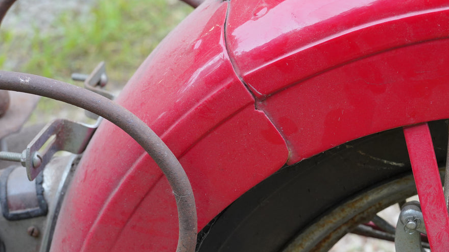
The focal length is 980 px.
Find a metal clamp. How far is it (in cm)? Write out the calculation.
Position in the image: (52, 145)
Endpoints: (2, 159), (100, 120)
Size in pixels = sqrt((100 - 2)^2 + (159 - 120)^2) = 105 px
True size ≈ 8.5 cm
Depth = focal length * true size / size in pixels = 980 * 8.5 / 105 = 79.3 cm
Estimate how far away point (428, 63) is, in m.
0.686
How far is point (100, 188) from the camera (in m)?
0.752
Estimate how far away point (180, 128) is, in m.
0.721
